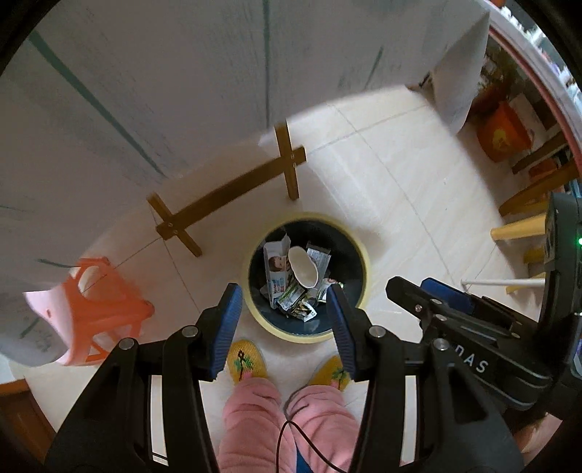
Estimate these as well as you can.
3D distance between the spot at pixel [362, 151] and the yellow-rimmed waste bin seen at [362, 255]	21.8 inches
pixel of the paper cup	[303, 267]
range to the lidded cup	Not visible
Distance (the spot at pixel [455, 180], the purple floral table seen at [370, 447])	Not in this picture
